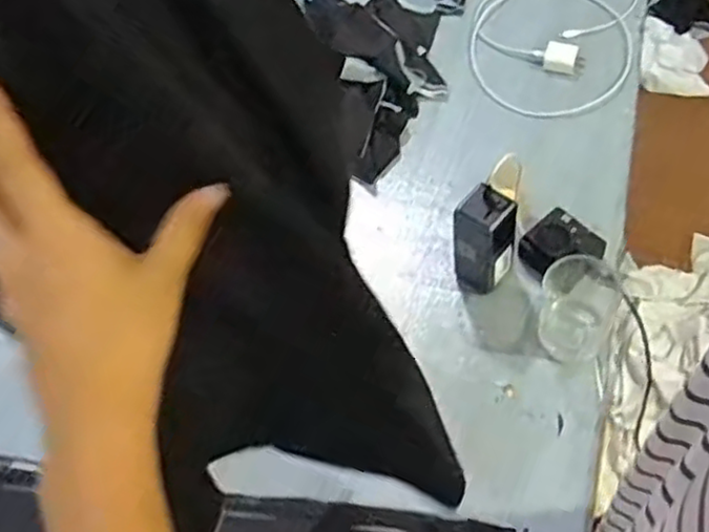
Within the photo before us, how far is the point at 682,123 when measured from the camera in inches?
77.70

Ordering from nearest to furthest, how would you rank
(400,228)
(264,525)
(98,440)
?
1. (98,440)
2. (264,525)
3. (400,228)

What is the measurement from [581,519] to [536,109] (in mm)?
538

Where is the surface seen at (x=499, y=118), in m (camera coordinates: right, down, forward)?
(0.205, -0.209, 0.996)

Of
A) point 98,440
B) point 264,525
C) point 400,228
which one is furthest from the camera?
point 400,228

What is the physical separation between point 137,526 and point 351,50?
0.800 metres

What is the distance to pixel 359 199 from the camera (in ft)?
3.061

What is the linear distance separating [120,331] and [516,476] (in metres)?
0.512

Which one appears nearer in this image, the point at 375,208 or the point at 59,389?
the point at 59,389

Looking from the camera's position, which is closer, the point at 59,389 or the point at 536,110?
the point at 59,389

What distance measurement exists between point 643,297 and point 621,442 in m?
0.332

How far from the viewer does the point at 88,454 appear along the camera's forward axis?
30.2 centimetres

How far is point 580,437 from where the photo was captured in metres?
0.736

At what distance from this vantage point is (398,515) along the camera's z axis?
724mm

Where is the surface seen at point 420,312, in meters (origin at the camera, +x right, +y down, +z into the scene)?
(0.076, 0.050, 0.826)

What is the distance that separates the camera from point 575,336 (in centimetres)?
78.4

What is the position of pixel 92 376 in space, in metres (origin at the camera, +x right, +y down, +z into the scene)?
(-0.102, 0.042, 0.311)

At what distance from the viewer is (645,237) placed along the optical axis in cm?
231.5

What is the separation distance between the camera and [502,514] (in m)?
0.712

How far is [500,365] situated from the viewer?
79.0 cm

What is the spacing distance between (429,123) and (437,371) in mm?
368

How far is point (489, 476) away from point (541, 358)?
137 mm

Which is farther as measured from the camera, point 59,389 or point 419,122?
point 419,122
